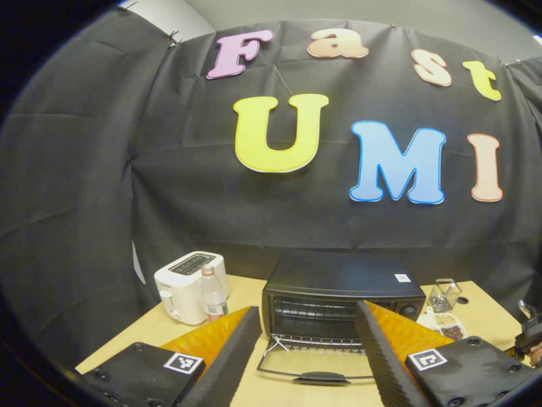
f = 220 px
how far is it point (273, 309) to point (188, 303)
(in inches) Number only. 9.7
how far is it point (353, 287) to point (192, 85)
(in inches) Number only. 43.1
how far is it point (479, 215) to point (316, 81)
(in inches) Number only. 35.3
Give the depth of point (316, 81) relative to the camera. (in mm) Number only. 705
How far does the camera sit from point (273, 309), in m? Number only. 0.443
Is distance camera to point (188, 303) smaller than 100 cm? Yep
